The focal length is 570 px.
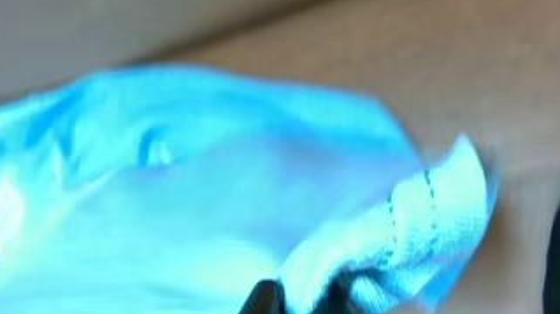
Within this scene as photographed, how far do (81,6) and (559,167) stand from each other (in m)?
0.344

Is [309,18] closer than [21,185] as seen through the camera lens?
Yes

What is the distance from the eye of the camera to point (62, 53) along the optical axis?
1.536ft

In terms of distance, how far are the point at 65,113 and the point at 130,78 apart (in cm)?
6.8

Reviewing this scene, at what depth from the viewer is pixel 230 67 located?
0.483 m

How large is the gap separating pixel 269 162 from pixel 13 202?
23.8 centimetres

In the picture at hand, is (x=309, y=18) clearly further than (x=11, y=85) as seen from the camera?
No

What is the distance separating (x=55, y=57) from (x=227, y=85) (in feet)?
0.479

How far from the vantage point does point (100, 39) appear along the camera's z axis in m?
0.455

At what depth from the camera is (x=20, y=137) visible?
516 mm

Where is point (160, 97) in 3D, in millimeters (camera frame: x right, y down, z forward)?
(-100, -51, 482)

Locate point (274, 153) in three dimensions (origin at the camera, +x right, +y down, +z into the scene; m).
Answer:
(-0.004, -0.003, 0.445)

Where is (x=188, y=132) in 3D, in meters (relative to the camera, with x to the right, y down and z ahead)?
(-0.075, -0.021, 0.476)

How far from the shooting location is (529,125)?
0.381 metres

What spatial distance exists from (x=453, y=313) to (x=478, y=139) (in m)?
0.117

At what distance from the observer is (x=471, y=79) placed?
0.402 metres

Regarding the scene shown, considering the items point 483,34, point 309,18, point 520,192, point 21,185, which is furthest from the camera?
point 21,185

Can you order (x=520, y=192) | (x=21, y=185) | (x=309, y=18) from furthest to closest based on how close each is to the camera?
(x=21, y=185)
(x=309, y=18)
(x=520, y=192)

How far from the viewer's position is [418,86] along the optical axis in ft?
1.366

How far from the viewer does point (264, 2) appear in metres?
0.446

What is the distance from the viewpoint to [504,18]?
40.0 cm

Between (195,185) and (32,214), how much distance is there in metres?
0.156
